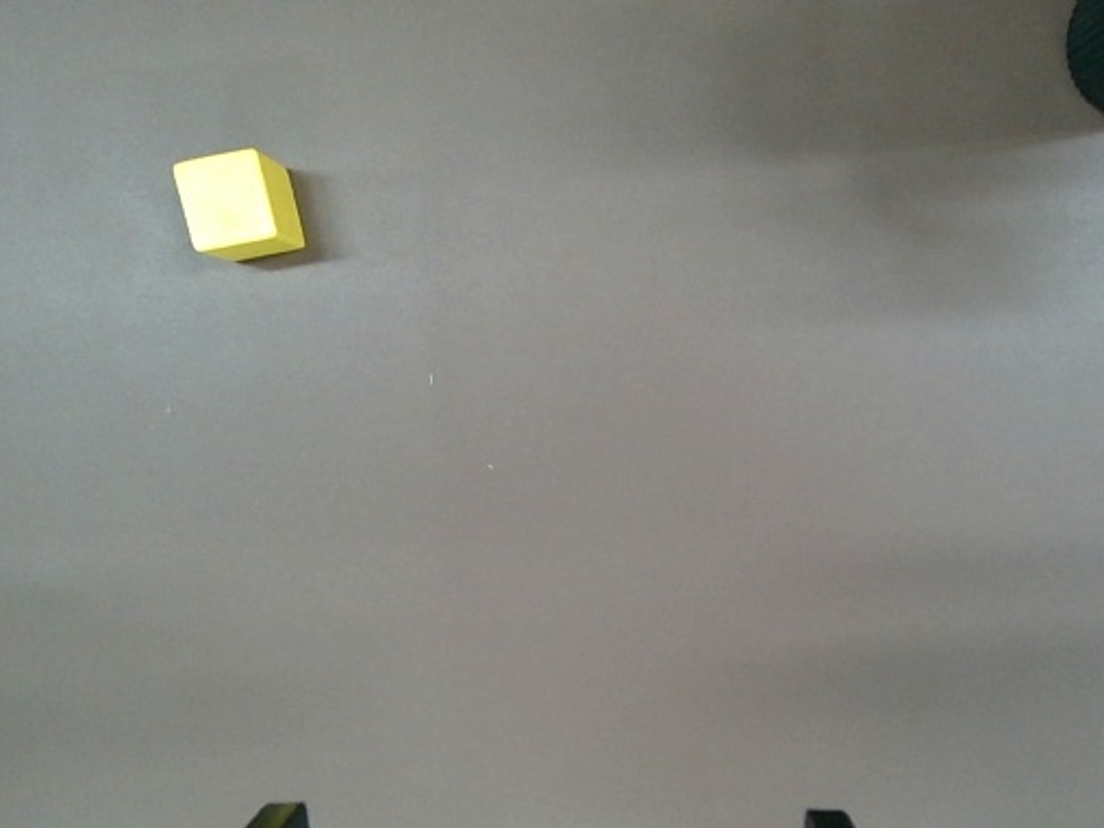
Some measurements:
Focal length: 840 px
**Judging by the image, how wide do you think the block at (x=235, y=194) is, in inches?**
2.4 in

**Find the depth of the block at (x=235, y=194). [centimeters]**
47.1 cm

